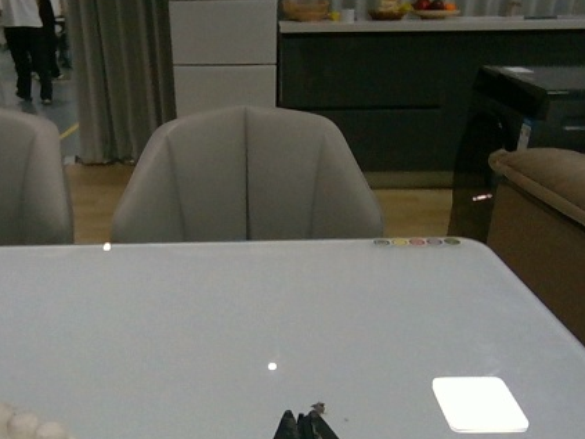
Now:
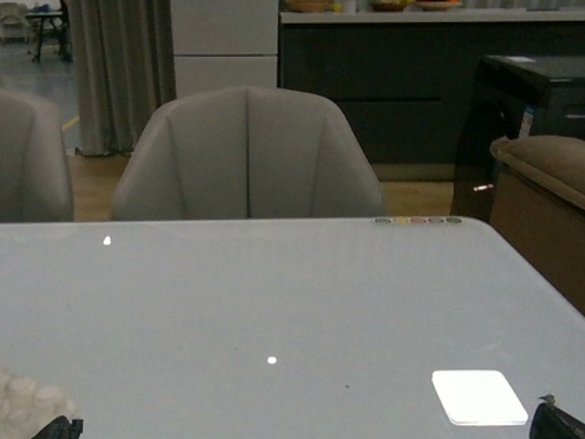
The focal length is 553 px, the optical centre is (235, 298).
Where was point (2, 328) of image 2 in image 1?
[3, 358]
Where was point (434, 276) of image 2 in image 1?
[432, 300]
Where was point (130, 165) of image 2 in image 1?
[130, 186]
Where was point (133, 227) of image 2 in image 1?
[133, 250]
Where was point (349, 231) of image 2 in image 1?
[347, 253]
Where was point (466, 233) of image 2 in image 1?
[464, 255]
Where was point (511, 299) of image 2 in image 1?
[508, 325]
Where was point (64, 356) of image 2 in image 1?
[65, 388]
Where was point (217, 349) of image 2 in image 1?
[217, 380]
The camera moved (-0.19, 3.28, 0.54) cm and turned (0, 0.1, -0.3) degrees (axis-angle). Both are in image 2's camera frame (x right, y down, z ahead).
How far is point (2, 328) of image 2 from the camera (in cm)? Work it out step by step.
Match in image 1: (3, 358)
Lens distortion: small
With the camera's turn undone = (3, 358) rotated by (0, -0.1, 0.3) degrees = (2, 357)
Parallax in y = 357 - 328 = 29 px
Pixels from centre = 357 - 298 = 59 px
Depth = (focal length * move down - pixels from centre * move ahead) / parallax = (553 * 3.28 - 59 * 0.54) / 29 = (1813.84 - 31.86) / 29 = 1781.98 / 29 = 61.4 cm
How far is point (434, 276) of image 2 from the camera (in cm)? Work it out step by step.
Match in image 1: (432, 300)
Lens distortion: small
With the camera's turn undone = (432, 300) rotated by (0, -0.1, 0.3) degrees = (431, 301)
Parallax in y = 301 - 276 = 25 px
Pixels from centre = 301 - 298 = 3 px
Depth = (focal length * move down - pixels from centre * move ahead) / parallax = (553 * 3.28 - 3 * 0.54) / 25 = (1813.84 - 1.62) / 25 = 1812.22 / 25 = 72.5 cm
